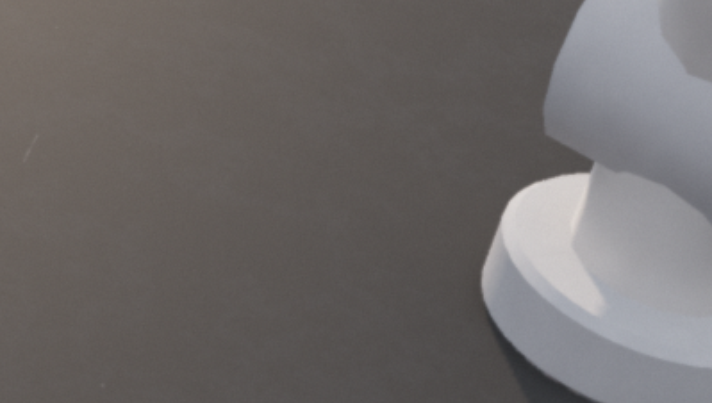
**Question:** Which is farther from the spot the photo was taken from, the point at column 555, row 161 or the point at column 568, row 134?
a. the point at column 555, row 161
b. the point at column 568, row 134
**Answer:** a.

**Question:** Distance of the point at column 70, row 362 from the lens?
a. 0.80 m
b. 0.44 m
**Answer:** a.

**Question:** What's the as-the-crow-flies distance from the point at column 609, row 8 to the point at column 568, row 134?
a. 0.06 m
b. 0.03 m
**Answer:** a.

